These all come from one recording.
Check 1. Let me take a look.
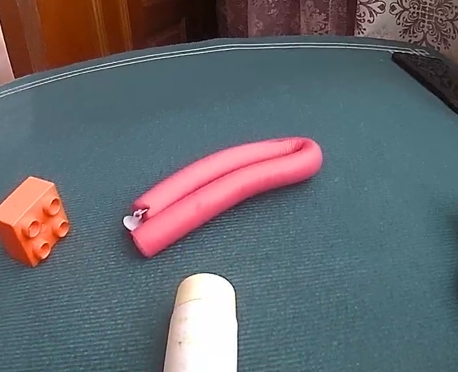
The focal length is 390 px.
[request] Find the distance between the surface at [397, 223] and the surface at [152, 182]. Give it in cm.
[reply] 14
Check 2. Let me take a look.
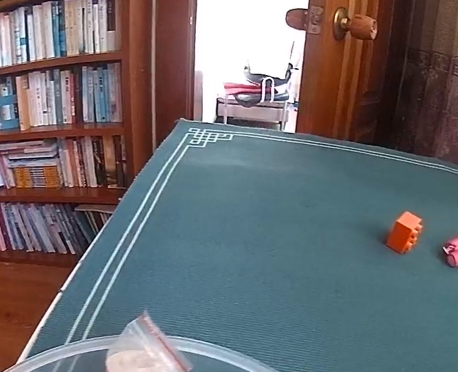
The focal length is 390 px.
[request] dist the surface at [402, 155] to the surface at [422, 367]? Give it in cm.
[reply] 48
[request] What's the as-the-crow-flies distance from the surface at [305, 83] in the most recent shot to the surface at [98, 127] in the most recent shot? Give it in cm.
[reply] 78
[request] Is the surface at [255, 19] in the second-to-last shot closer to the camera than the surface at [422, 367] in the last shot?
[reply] No
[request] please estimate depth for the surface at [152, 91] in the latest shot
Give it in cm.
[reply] 136
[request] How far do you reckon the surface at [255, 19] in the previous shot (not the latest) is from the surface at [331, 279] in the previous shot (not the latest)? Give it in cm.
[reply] 54
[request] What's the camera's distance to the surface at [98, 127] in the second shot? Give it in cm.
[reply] 125
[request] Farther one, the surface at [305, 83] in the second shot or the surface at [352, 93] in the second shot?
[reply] surface at [352, 93] in the second shot
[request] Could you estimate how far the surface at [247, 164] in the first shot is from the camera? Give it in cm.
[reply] 20
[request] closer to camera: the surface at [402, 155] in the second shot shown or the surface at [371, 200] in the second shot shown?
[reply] surface at [371, 200] in the second shot shown
